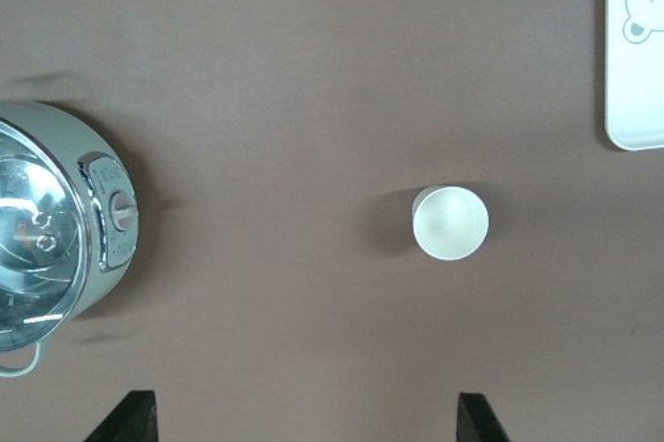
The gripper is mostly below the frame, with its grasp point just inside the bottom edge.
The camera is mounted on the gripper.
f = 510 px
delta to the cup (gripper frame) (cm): 12.5 to the right, then 4.2 up, then 37.3 forward
